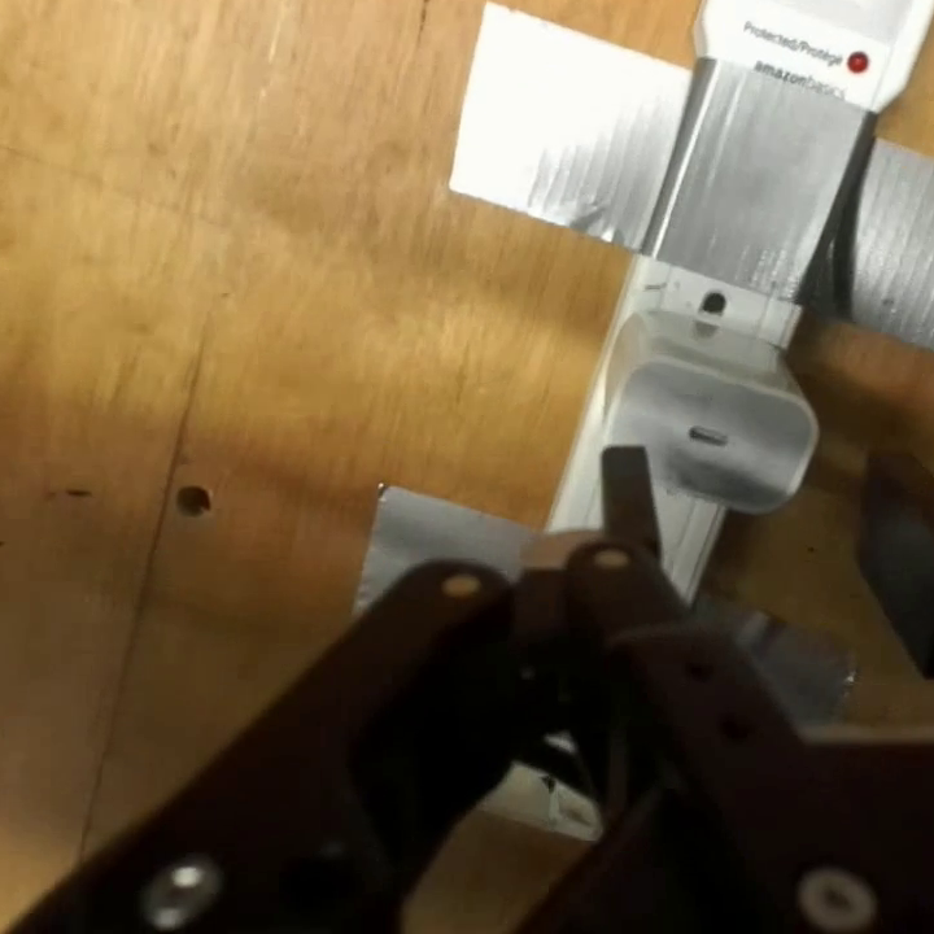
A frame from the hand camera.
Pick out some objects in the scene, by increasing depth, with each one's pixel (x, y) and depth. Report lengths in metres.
silver duct tape: [755, 175]; 0.225 m
white power strip: [690, 526]; 0.248 m
silver duct tape: [559, 126]; 0.250 m
silver duct tape: [410, 529]; 0.281 m
silver duct tape: [811, 676]; 0.291 m

